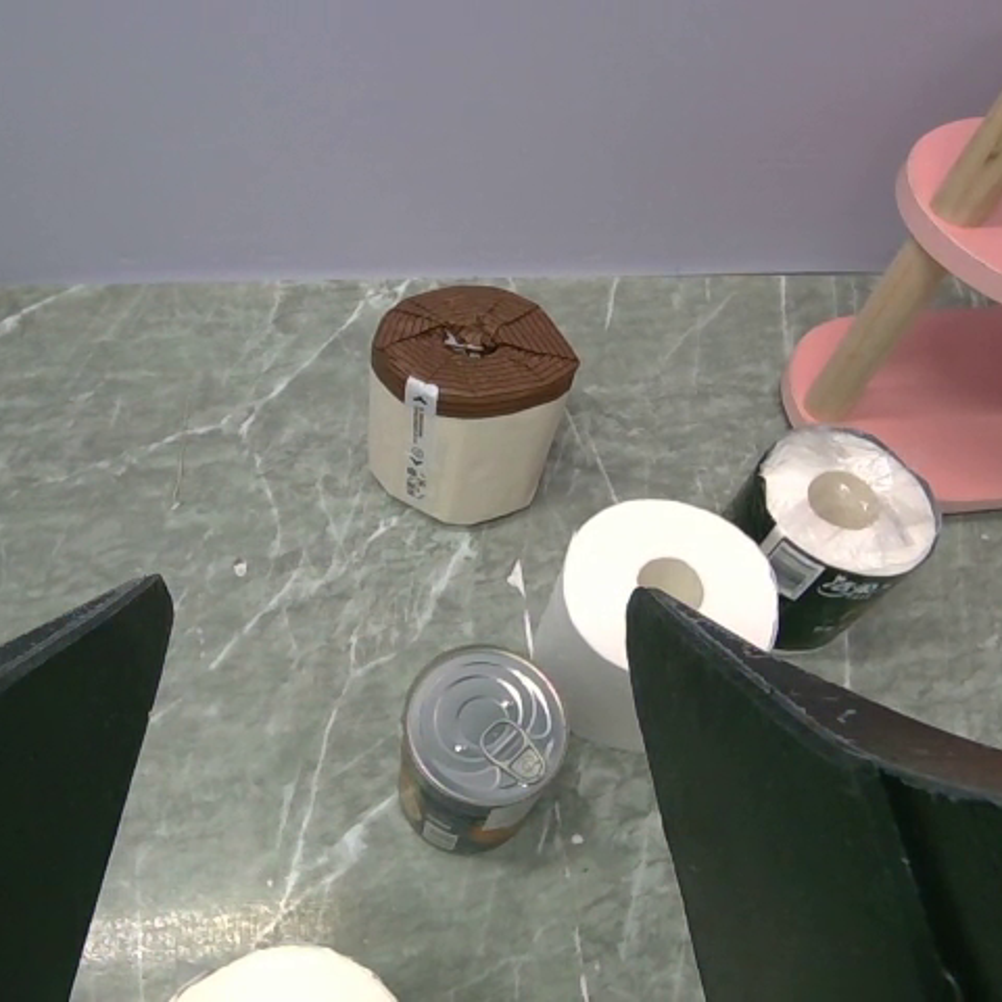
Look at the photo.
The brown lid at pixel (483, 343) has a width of 0.120 m.
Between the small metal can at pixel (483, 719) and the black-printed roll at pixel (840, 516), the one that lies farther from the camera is the black-printed roll.
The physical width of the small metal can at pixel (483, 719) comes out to 0.070 m.
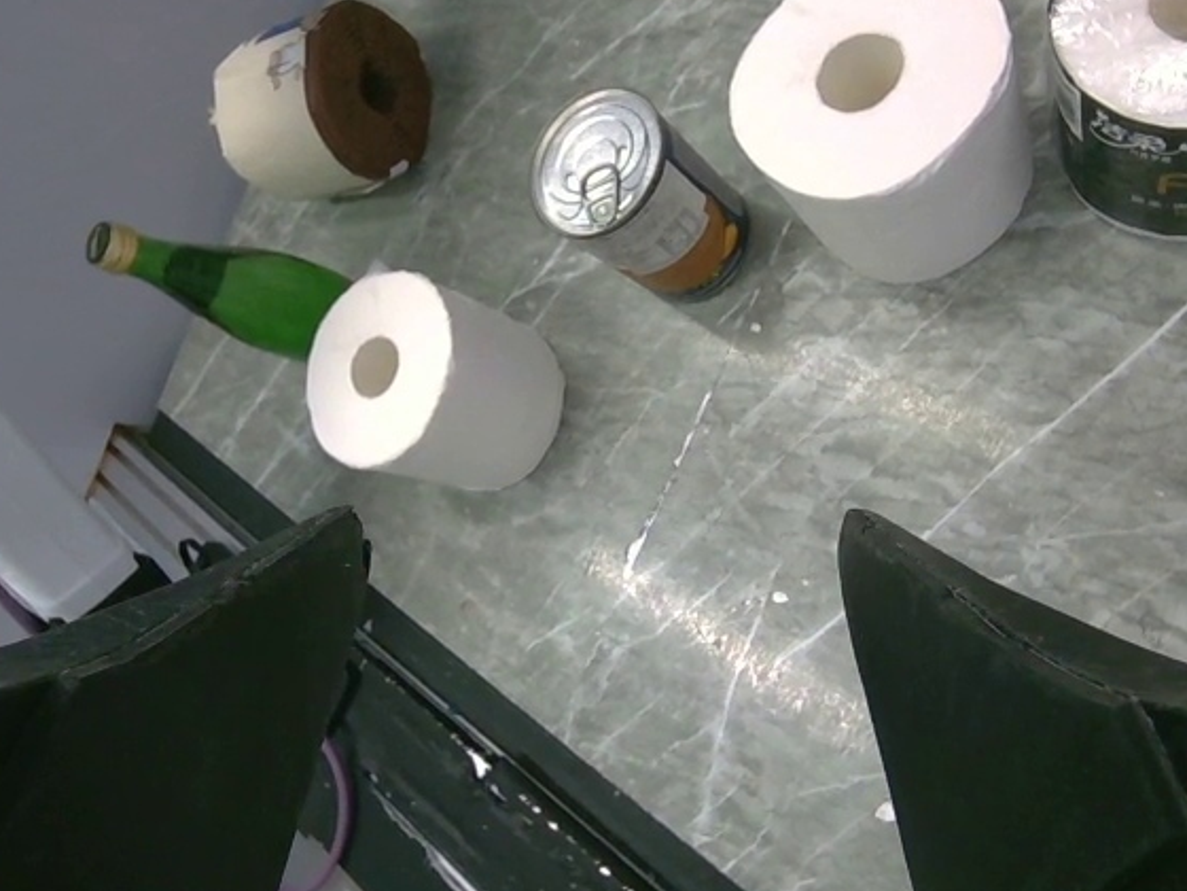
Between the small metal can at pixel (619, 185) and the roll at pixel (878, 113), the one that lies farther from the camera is the small metal can.
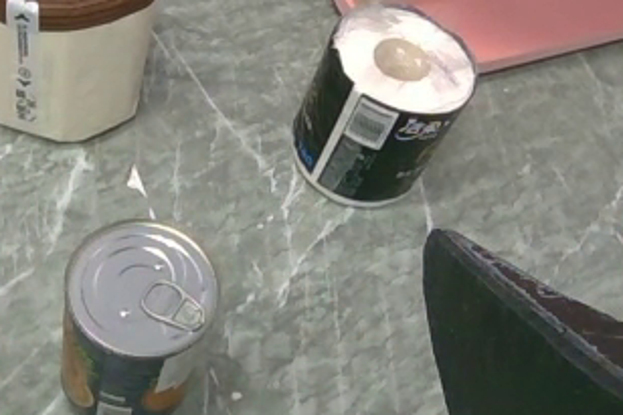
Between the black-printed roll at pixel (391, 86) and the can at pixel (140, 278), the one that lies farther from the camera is the black-printed roll.
